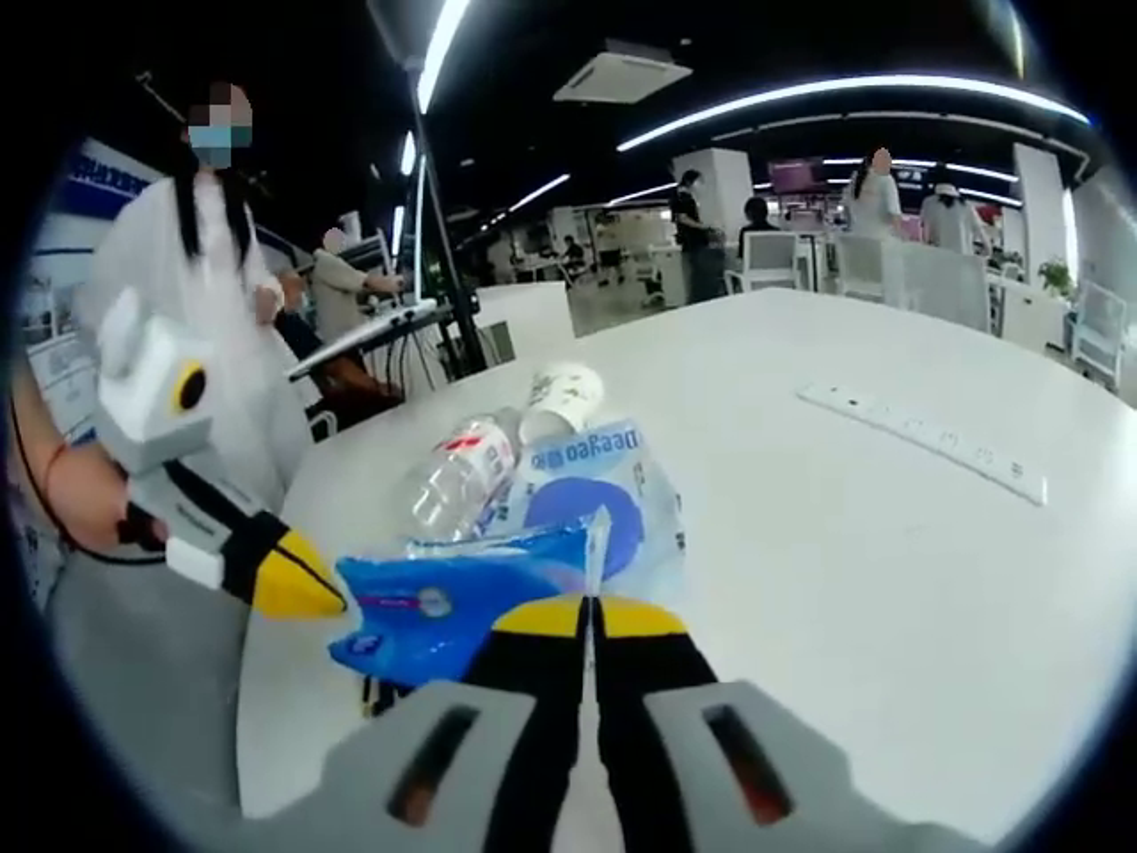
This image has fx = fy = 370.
Q: Numbering the items starting from the image's right edge, which gets number 1, the white power strip seen at (866, 407) or the bottle seen at (445, 496)? Format: JSON
A: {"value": "the white power strip"}
Q: For the white power strip seen at (866, 407) to come early in a sideways sweep across the picture, which side should the sweep start on, left or right? Format: JSON
A: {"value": "right"}
